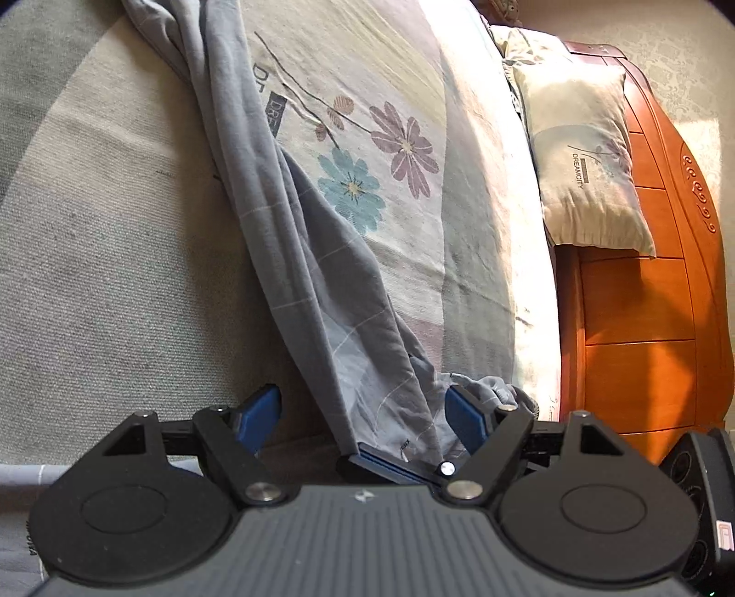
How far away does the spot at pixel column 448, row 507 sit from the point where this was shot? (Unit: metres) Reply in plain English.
I'd say 0.056 m.
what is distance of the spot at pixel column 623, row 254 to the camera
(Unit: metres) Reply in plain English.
0.822 m.
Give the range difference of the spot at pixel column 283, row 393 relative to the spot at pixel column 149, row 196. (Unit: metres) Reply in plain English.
The spot at pixel column 283, row 393 is 0.054 m farther back.
